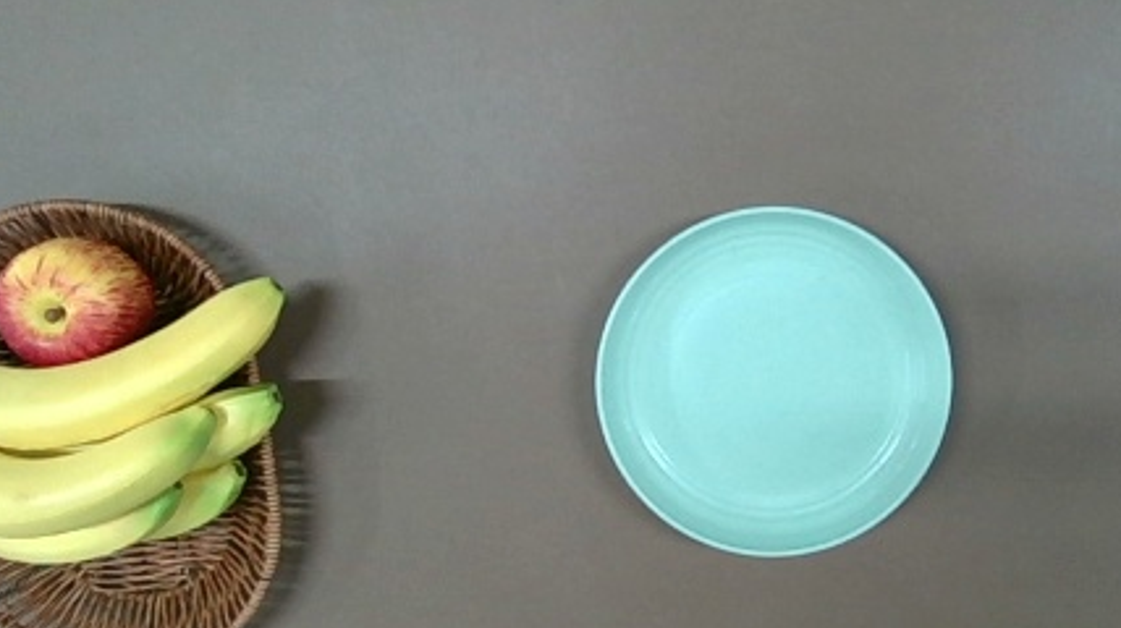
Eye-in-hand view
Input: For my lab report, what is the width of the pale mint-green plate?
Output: 19.8 cm
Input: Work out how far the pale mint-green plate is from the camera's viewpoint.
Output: 58.7 cm
